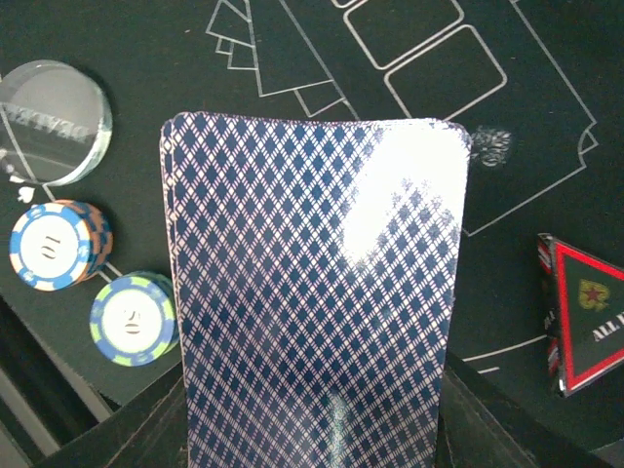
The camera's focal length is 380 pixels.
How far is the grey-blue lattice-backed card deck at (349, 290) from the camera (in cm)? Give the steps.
True span: about 5.4 cm
Opposite edges: (176, 289), (452, 292)
Span in the image = sqrt((452 - 176)^2 + (292 - 289)^2) = 276 px
Depth = focal length * true span / span in the image = 380 * 5.4 / 276 = 7.4 cm
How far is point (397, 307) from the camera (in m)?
0.08
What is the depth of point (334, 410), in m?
0.08
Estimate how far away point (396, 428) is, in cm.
8.1
